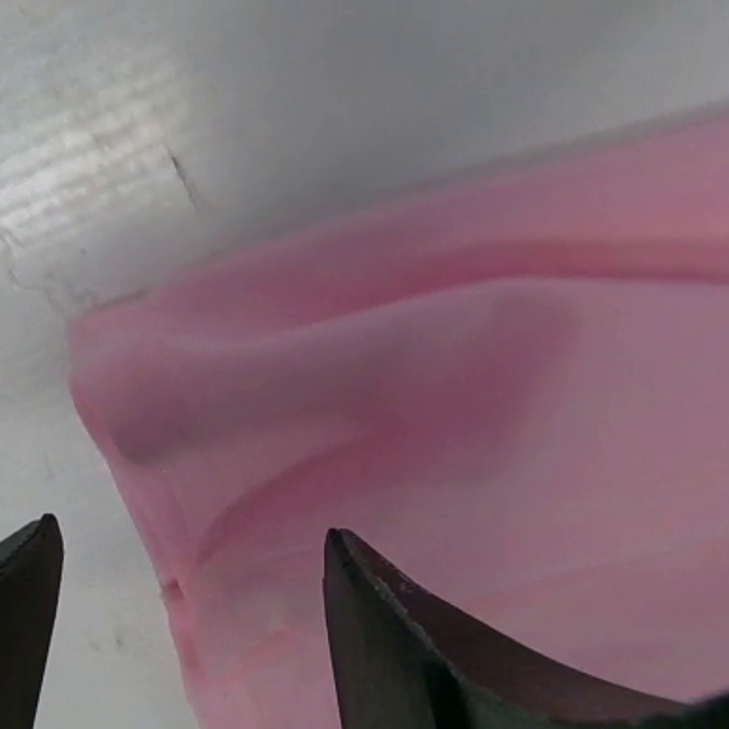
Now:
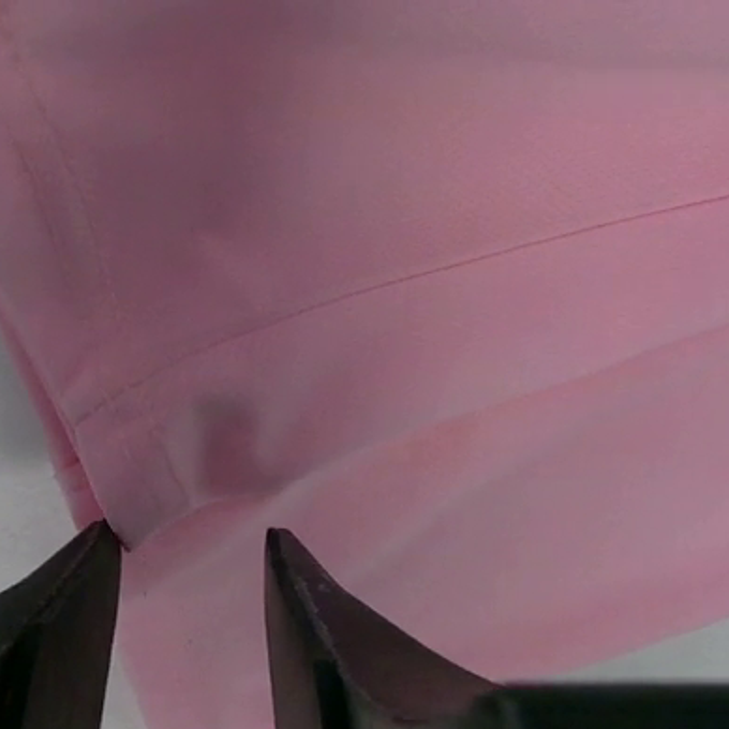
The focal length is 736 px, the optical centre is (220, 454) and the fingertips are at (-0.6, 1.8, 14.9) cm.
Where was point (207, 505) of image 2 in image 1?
[287, 629]
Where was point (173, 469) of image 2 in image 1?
[256, 599]
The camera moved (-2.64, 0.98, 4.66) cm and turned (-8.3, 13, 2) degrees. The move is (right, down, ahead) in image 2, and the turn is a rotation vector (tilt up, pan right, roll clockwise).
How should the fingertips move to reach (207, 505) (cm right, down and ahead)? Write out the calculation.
In image 1: (287, 629)
Lens distortion: small
Corrected for the turn = (287, 629) rotated by (8.3, -13, -2) degrees = (123, 520)
Shift in x = 123 − 207 = -84 px
Pixels from centre = 123 − 220 = -97 px
Depth = (focal length × move right − pixels from centre × move ahead) / shift = (736 × (-2.64) − (-97) × 4.66) / (-84) = (-1943.04 − (-452.02)) / (-84) = -1491.02 / (-84) = 17.8 cm
Right of the camera = (x − centre x) × depth / focal length = (207 − 220) × 17.8 / 736 = -0.3 cm
Down from the camera = (y − centre y) × depth / focal length = (505 − 454) × 17.8 / 736 = 1.2 cm
From the fingertips = (right, down, depth) − fingertips = (-0.3, 1.2, 17.8) − (-0.6, 1.8, 14.9) = (0.3, -0.6, 2.9) cm
Between the fingers? no
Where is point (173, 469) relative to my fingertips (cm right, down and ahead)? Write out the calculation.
In image 1: (256, 599)
Lens distortion: small
Corrected for the turn = (256, 599) rotated by (8.3, -13, -2) degrees = (91, 493)
Shift in x = 91 − 173 = -82 px
Pixels from centre = 91 − 220 = -129 px
Depth = (focal length × move right − pixels from centre × move ahead) / shift = (736 × (-2.64) − (-129) × 4.66) / (-82) = (-1943.04 − (-601.14)) / (-82) = -1341.9 / (-82) = 16.4 cm
Right of the camera = (x − centre x) × depth / focal length = (173 − 220) × 16.4 / 736 = -1.0 cm
Down from the camera = (y − centre y) × depth / focal length = (469 − 454) × 16.4 / 736 = 0.3 cm
From the fingertips = (right, down, depth) − fingertips = (-1.0, 0.3, 16.4) − (-0.6, 1.8, 14.9) = (-0.4, -1.5, 1.5) cm
Between the fingers? no
